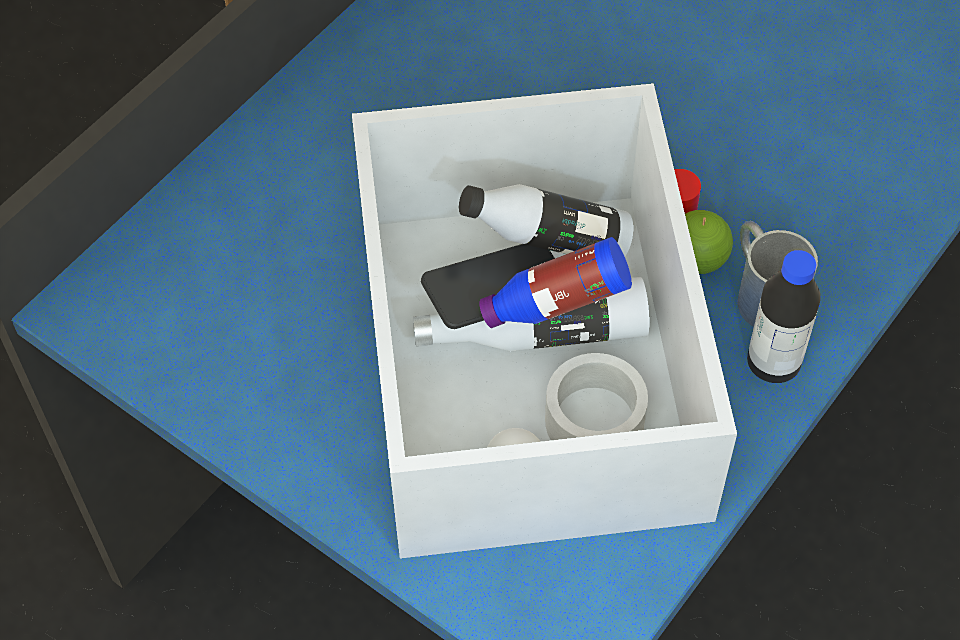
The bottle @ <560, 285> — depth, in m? ~1.54 m
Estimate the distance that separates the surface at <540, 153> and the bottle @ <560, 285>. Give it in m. ~0.21 m
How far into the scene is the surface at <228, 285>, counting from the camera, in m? ~1.73 m
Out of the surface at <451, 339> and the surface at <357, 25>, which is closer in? The surface at <451, 339>
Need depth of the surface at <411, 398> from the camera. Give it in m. ~1.66 m
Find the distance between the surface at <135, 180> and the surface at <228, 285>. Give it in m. ~0.16 m
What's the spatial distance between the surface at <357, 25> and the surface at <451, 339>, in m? ~0.47 m
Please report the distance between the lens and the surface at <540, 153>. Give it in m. ~1.70 m
